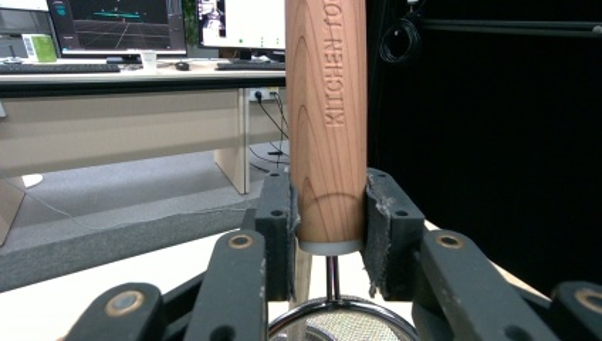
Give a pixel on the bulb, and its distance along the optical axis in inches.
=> This photo doesn't show any bulb.
